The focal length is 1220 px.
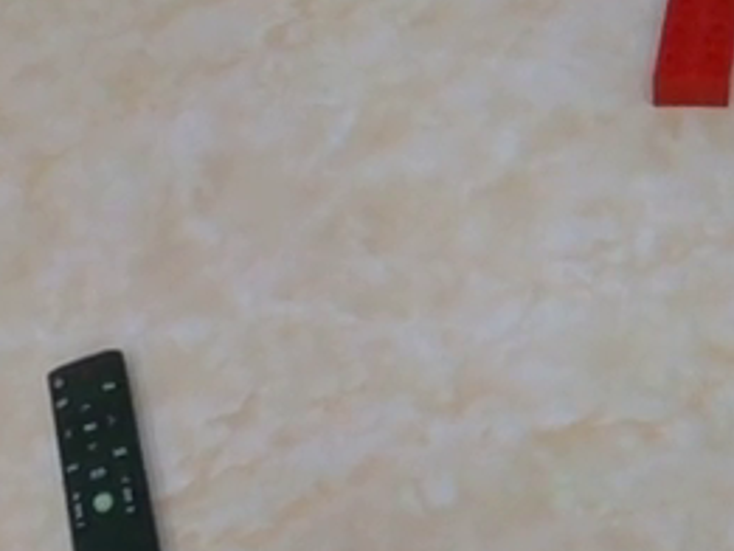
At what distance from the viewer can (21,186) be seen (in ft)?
2.18

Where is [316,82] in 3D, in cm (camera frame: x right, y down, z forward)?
(-2.9, -9.9, 65.6)

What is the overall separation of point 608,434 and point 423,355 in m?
0.09

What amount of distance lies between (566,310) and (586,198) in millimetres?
58

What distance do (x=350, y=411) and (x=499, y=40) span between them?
0.21 meters

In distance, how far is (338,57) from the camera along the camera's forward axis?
66.2cm

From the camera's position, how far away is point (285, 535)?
20.50 inches

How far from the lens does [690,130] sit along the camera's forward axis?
58.9 cm

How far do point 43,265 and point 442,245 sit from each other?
208mm

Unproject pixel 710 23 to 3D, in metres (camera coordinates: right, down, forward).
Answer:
(0.148, -0.109, 0.593)

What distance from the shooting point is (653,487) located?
1.645 feet

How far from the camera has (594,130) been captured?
601 millimetres

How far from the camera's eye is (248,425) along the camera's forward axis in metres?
0.55

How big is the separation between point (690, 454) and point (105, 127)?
1.159 ft

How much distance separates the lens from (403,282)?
0.58 m

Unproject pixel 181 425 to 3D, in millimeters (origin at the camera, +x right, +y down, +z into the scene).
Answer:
(-87, 70, 561)

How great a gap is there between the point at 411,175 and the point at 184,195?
0.12m

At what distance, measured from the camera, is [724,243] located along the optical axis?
55.5 centimetres
